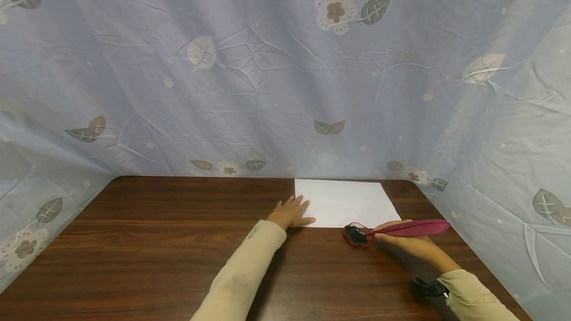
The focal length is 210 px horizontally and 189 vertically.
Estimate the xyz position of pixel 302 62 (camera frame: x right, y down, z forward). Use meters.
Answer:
(0.036, -0.232, 0.463)

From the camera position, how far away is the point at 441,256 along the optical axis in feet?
1.35

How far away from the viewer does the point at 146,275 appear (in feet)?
1.44

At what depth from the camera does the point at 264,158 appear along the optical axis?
67.0cm

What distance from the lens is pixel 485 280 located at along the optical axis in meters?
0.47

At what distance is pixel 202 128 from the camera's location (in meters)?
0.57

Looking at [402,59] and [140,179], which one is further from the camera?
[140,179]

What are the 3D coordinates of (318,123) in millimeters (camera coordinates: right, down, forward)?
(90, -108, 584)

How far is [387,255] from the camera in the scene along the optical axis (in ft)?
1.68

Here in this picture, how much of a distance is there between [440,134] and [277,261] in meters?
0.57

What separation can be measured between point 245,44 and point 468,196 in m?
0.66

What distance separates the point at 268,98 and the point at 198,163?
32.3 cm

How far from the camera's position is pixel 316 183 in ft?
2.44

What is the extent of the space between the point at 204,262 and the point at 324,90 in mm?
511

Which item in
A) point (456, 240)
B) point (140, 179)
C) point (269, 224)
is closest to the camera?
point (269, 224)

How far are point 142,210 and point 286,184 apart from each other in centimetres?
41.3

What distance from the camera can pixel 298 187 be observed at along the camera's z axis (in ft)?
2.33

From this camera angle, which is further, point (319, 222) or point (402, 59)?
point (319, 222)

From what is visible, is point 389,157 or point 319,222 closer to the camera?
point 319,222

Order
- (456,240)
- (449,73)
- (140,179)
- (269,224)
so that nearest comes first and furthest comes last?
(269,224)
(449,73)
(456,240)
(140,179)

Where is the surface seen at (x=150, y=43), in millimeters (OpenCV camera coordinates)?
(-270, -259, 430)

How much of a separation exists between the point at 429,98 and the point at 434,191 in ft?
1.13

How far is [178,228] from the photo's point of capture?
1.740ft
